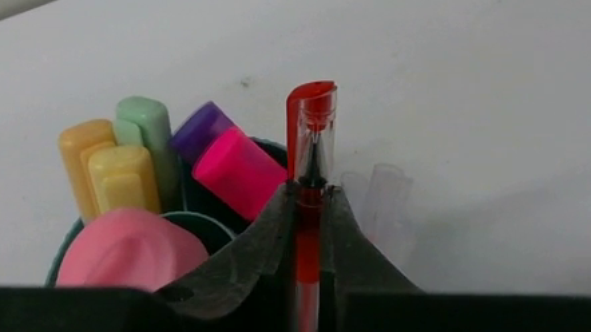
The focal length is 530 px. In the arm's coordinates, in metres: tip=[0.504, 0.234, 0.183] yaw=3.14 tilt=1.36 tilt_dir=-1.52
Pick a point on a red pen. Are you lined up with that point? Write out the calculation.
Red pen: pixel (312, 102)
Going straight down, the gripper lands at: (310, 200)
Offset right in the image ≈ 0.008 m
Offset up in the image ≈ 0.015 m
Image right, in the arm's axes = (cos(yaw), sin(yaw)) = (cos(3.14), sin(3.14)) = (-1.000, 0.002)
Image up, in the arm's axes = (-sin(yaw), cos(yaw)) = (-0.002, -1.000)
Move = offset right × image right + offset up × image up = 0.008 × (-1.000, 0.002) + 0.015 × (-0.002, -1.000) = (-0.008, -0.015) m
Goal = tip + move = (0.504, 0.234) + (-0.008, -0.015) = (0.496, 0.219) m
Length of the move = √((-0.008)² + (-0.015)²) = 0.017 m
Lined up (within 0.02 m)? 0.017 < 0.02, so yes
